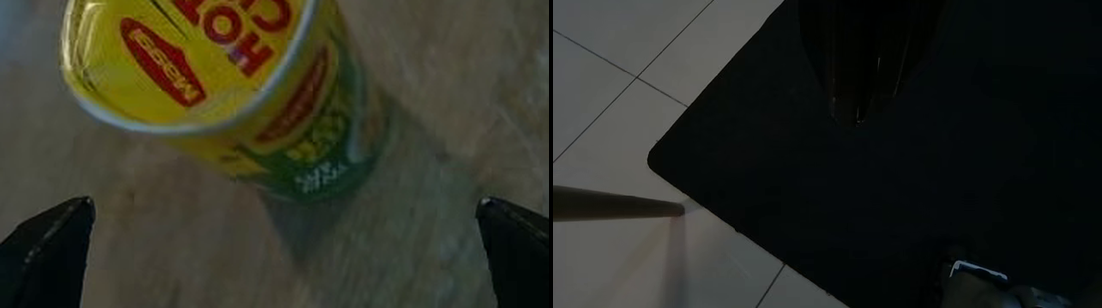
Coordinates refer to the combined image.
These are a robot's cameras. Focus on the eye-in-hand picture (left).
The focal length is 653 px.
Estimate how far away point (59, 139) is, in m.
0.321
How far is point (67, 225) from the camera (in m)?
0.096
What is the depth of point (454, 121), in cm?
23.5
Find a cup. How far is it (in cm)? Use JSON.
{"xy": [213, 47], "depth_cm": 18.8}
